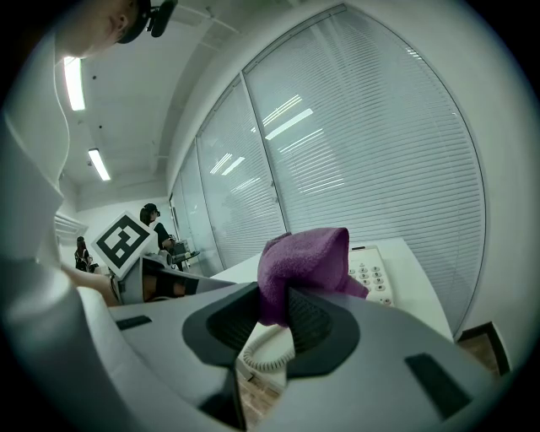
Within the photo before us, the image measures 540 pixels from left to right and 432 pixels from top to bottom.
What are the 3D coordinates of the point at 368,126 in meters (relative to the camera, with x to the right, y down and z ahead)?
(0.446, -0.423, 0.426)

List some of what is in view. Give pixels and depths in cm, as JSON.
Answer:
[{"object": "telephone", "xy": [371, 278], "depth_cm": 22.1}, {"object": "cloth", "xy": [302, 260], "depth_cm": 8.9}]

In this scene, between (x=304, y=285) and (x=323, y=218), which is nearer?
(x=304, y=285)

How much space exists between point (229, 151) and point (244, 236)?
2.602 ft

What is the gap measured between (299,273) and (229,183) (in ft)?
3.846

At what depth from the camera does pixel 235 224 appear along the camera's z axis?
3.838 feet

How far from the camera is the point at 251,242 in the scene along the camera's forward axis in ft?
3.487

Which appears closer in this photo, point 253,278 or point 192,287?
point 192,287

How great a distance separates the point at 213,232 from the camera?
1.528 metres

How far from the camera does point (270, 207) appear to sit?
2.833ft

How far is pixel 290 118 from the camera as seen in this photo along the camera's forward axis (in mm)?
657

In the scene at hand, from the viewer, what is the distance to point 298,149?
2.220 ft

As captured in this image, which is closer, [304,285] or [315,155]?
[304,285]

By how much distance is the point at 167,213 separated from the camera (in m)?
3.380

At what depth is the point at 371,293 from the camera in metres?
0.193

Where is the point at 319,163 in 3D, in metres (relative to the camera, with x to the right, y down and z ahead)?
(0.253, -0.289, 0.621)

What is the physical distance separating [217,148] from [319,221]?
1.243 metres

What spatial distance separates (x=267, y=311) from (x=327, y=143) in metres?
0.722
